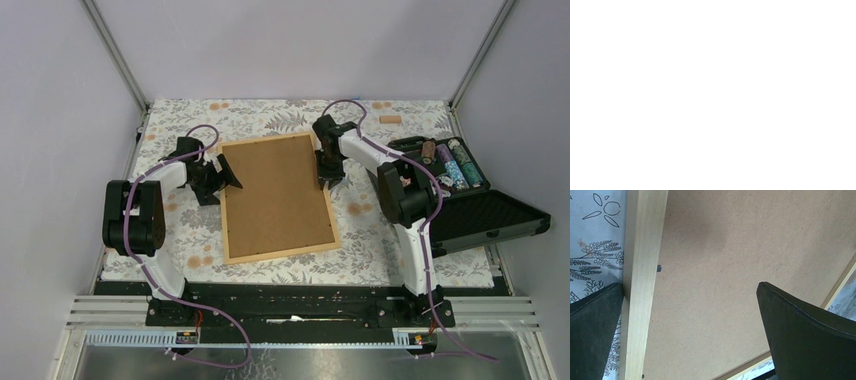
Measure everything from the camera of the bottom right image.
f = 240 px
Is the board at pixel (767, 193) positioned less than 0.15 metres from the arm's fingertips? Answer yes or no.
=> yes
